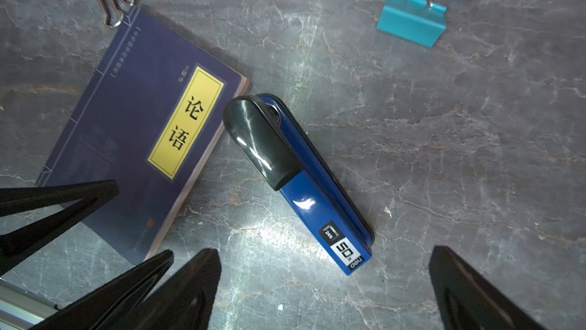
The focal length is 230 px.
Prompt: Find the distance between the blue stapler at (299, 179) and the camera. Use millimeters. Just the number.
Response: 157

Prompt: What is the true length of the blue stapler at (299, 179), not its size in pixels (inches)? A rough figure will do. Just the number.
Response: 6

